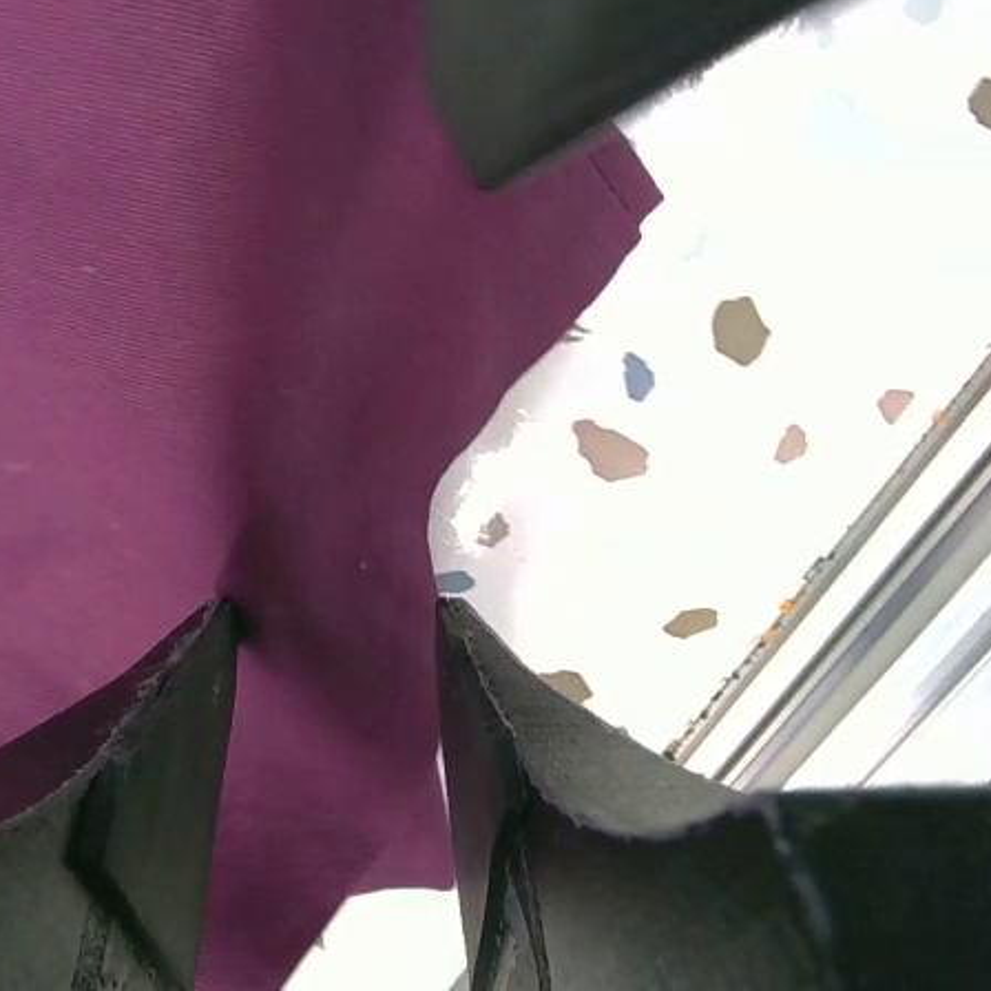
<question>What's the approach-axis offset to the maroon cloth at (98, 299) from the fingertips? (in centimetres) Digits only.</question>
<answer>4</answer>
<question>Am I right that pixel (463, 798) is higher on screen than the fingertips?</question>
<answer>no</answer>
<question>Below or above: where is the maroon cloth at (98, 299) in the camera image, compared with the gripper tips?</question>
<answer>above</answer>
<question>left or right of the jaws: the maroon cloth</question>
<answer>left</answer>
